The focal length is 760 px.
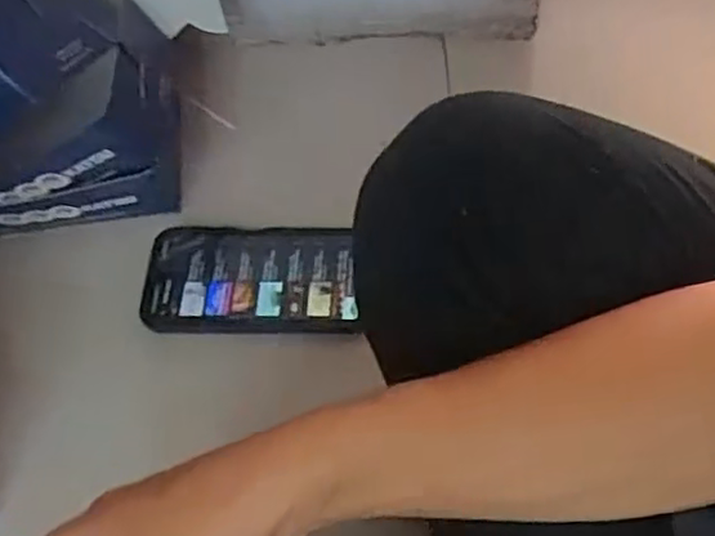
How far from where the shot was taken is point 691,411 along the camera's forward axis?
27.3 centimetres

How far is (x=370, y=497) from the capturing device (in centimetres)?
28.5

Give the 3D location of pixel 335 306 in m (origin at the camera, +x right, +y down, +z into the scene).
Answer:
(-0.013, 0.027, 0.557)

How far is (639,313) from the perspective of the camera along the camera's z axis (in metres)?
0.30

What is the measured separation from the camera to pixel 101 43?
54.1 cm

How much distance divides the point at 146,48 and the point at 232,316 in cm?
22.2

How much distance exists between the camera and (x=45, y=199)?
0.58m

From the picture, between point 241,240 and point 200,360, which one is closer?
point 241,240

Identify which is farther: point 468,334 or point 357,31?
point 357,31

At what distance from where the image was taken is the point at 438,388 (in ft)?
0.96

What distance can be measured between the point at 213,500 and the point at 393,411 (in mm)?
69

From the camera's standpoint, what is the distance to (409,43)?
698 mm

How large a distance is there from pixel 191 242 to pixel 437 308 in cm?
26.8

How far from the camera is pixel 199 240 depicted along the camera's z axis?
1.926ft

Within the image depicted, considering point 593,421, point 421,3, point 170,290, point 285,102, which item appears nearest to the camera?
point 593,421

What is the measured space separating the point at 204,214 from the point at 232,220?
2.3 cm

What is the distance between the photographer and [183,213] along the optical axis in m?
0.63

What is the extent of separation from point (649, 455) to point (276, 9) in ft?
1.72

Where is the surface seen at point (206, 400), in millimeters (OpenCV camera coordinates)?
(-130, 117, 708)

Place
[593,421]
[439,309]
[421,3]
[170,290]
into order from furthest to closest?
[421,3], [170,290], [439,309], [593,421]

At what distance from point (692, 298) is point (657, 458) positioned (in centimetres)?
6.8

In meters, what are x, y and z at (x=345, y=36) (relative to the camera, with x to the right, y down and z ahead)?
(-0.008, -0.211, 0.694)
